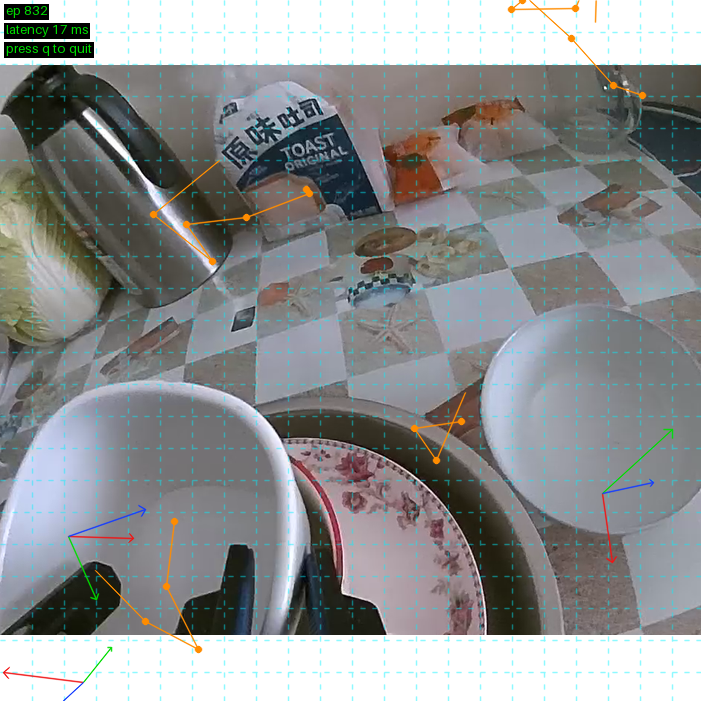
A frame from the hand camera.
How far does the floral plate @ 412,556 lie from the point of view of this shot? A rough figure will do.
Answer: about 7 in
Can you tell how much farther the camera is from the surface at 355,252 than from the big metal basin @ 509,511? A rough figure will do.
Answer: about 9 in
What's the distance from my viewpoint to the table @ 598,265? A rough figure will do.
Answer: about 12 in
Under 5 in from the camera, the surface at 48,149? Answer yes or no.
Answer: no
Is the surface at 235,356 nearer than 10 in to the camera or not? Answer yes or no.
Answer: no
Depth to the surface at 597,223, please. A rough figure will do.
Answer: about 13 in
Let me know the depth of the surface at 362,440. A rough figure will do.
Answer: about 8 in
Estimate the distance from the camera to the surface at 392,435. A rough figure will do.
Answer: about 8 in
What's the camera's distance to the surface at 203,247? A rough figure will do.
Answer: about 17 in
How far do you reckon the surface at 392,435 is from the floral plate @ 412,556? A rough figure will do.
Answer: about 2 in
